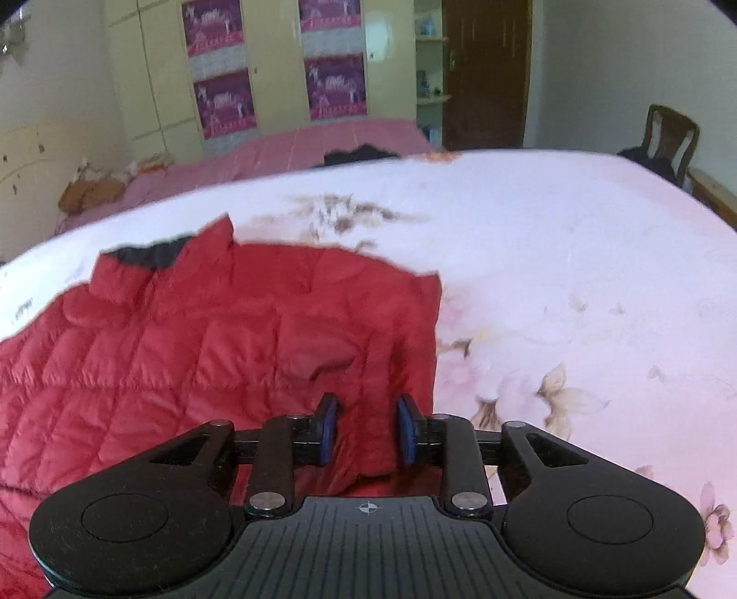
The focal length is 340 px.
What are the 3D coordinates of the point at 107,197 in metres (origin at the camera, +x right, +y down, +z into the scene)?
(-1.331, -0.626, 1.271)

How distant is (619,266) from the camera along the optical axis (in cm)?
30.1

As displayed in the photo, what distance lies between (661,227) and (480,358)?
1.350 ft

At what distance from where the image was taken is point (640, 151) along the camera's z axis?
4.356 ft

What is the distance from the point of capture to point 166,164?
1871 millimetres

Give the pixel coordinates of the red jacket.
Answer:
(207, 349)

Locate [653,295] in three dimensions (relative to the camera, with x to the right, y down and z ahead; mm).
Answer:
(290, -27, 266)

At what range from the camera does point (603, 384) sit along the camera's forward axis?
20.4cm

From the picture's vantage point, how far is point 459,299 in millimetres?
275

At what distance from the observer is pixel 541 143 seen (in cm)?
253.0

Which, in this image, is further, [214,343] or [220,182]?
[220,182]

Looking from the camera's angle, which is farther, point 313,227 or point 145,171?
point 145,171

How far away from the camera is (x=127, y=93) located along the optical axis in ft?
4.93

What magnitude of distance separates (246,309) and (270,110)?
2.22 metres

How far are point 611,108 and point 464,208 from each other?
2331 mm

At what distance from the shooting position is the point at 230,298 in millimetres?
270

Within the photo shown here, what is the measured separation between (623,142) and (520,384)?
242.8 cm
